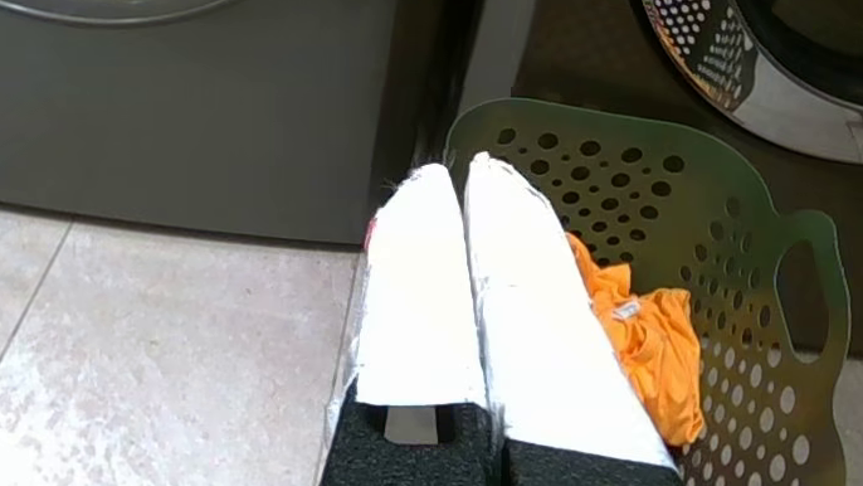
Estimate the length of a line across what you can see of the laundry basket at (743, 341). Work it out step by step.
Real size ≈ 36.3 cm
Edge pixels: (576, 108), (845, 482)
Size in the image = sqrt((845 - 576)^2 + (482 - 108)^2) = 461 px
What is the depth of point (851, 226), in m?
0.805
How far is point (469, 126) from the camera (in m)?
0.712
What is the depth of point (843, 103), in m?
0.693
